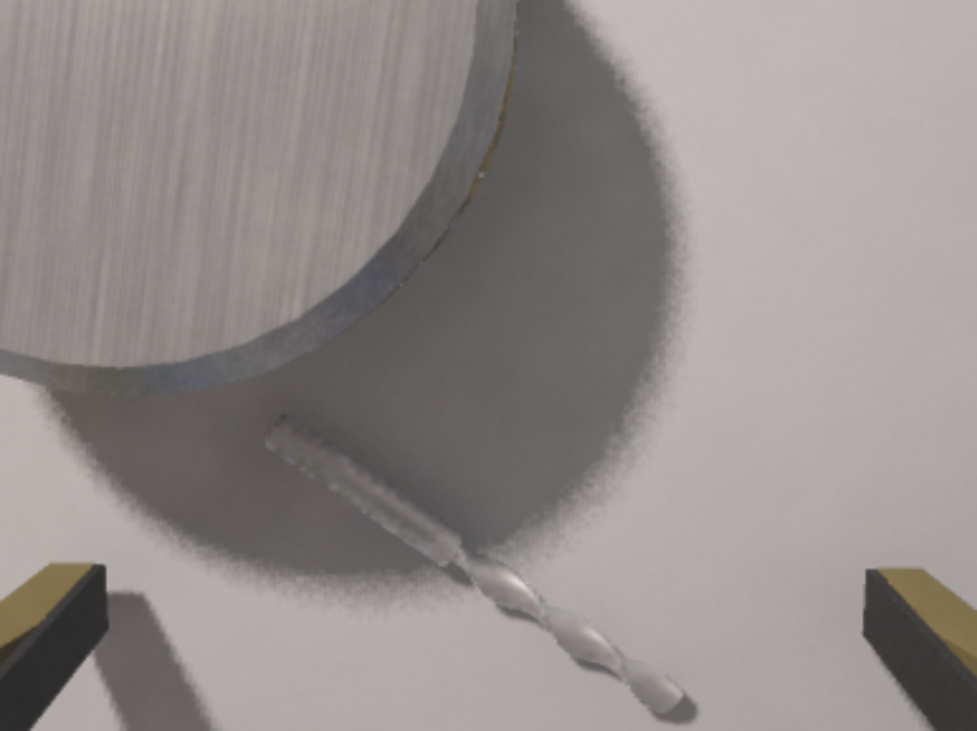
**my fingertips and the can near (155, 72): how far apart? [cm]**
8.2

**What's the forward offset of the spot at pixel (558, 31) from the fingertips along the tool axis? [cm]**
0.6

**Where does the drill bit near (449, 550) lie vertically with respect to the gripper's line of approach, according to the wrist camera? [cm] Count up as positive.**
0.7

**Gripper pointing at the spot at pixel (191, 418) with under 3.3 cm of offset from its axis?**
no

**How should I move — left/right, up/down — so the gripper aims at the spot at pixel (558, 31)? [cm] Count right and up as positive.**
(1.0, 7.7)

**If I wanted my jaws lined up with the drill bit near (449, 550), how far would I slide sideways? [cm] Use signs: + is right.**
-0.5

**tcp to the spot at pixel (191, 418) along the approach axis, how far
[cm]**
0.6

